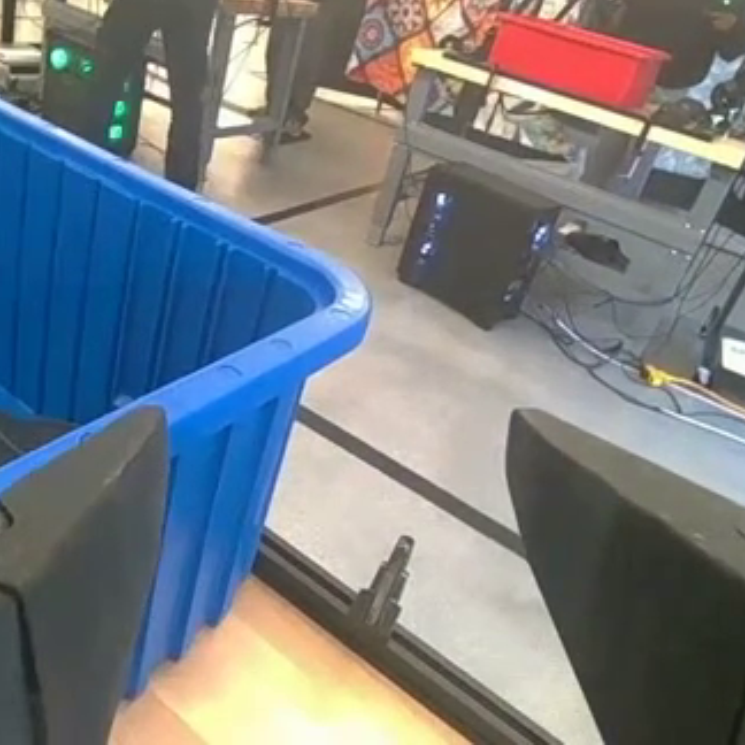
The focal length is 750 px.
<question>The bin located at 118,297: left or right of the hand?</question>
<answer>Left.</answer>
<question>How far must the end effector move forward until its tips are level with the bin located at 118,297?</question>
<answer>The bin located at 118,297: 327 millimetres.</answer>
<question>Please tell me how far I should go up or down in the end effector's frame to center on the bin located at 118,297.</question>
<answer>It's 84 millimetres down in the gripper's frame.</answer>
